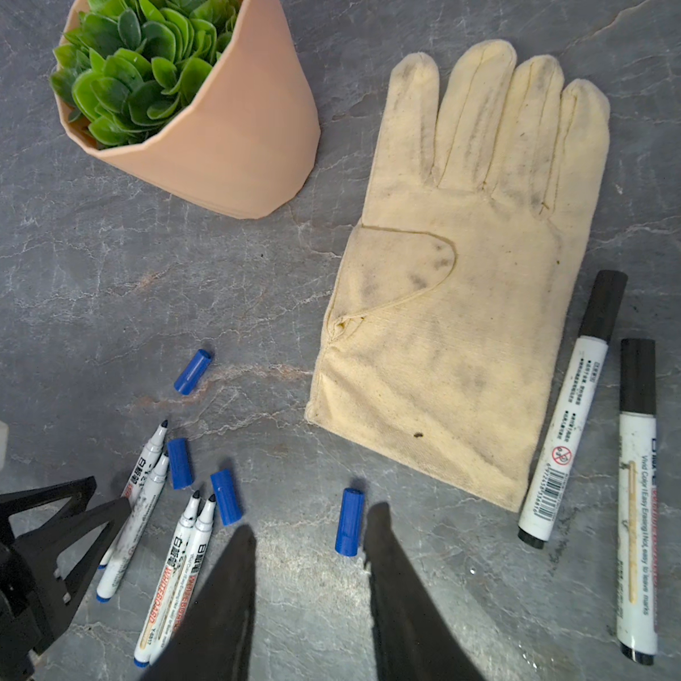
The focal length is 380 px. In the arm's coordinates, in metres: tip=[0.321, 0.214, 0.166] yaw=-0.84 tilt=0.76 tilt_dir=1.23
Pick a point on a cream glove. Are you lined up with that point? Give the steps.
Cream glove: at (462, 265)
Spot straight below the gripper: (409, 463)
Gap right in the image ≈ 0.037 m
Gap up in the image ≈ 0.107 m
Image right, in the arm's axes = (cos(yaw), sin(yaw)) = (cos(-0.84), sin(-0.84)) = (0.667, -0.745)
Image up, in the arm's axes = (-sin(yaw), cos(yaw)) = (0.745, 0.667)
Move = gap right × image right + gap up × image up = 0.037 × (0.667, -0.745) + 0.107 × (0.745, 0.667) = (0.104, 0.044) m
Goal = tip + move = (0.321, 0.214) + (0.104, 0.044) = (0.425, 0.258) m
Distance to move = √(0.104² + 0.044²) = 0.113 m
Lined up (within 0.02 m)? 0.113 ≥ 0.02, so no
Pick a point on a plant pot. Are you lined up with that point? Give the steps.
Plant pot: at (232, 147)
Spot straight below the gripper: (409, 463)
Gap right in the image ≈ -0.072 m
Gap up in the image ≈ 0.160 m
Image right, in the arm's axes = (cos(yaw), sin(yaw)) = (cos(-0.84), sin(-0.84)) = (0.667, -0.745)
Image up, in the arm's axes = (-sin(yaw), cos(yaw)) = (0.745, 0.667)
Move = gap right × image right + gap up × image up = -0.072 × (0.667, -0.745) + 0.160 × (0.745, 0.667) = (0.071, 0.160) m
Goal = tip + move = (0.321, 0.214) + (0.071, 0.160) = (0.392, 0.374) m
Distance to move = √(0.071² + 0.160²) = 0.175 m
Lined up (within 0.02 m)? 0.175 ≥ 0.02, so no
